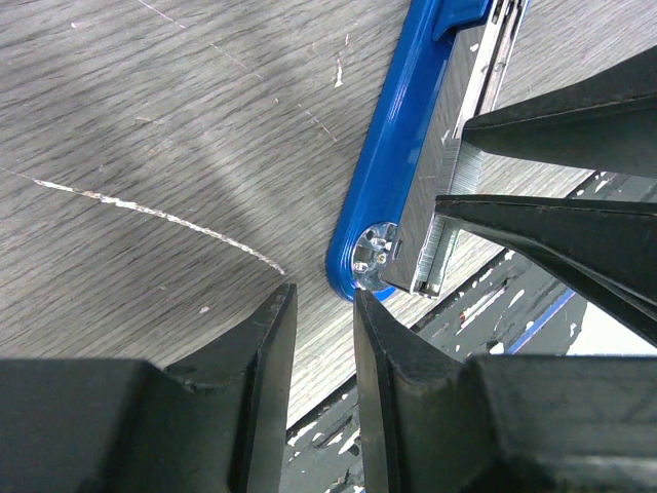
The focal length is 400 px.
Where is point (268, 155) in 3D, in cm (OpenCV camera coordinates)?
(-2.0, -3.1, 13.5)

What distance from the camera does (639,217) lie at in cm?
7.3

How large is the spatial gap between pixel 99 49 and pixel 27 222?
0.049 m

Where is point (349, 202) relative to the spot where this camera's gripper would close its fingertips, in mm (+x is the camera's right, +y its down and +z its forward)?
(10, -34, 1)

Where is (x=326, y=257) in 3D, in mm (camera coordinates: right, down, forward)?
(-1, 3, 156)

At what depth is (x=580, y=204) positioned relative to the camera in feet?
0.277

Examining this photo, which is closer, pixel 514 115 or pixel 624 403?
pixel 624 403

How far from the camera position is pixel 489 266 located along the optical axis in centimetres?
21.0

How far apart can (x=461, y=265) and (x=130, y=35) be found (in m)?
0.163

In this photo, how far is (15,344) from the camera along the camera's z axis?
0.111 metres

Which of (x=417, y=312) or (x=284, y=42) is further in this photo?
(x=417, y=312)

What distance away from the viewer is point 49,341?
115 mm

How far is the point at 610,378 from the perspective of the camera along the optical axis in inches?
1.34

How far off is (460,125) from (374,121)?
0.031 metres

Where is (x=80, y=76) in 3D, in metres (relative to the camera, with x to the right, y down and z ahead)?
(-0.065, -0.045, 0.104)

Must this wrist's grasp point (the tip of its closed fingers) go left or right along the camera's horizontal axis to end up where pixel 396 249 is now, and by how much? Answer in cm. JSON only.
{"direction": "right", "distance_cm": 2.6}

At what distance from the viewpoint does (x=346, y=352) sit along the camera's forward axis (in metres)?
0.174

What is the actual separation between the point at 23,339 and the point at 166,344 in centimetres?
3.9

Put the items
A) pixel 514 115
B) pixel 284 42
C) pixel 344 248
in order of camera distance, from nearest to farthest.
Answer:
pixel 514 115 < pixel 284 42 < pixel 344 248

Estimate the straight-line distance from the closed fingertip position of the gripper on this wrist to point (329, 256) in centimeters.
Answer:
1.5

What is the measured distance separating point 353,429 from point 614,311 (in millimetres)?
122

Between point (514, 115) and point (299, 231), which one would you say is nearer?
point (514, 115)

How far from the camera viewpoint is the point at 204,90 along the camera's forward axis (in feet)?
0.394

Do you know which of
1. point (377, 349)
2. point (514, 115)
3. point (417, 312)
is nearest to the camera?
point (377, 349)

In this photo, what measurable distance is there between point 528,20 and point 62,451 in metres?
0.222

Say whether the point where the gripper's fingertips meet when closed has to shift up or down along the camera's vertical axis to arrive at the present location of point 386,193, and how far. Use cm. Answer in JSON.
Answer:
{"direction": "up", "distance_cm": 3.8}

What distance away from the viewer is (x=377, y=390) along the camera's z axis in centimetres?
7.6
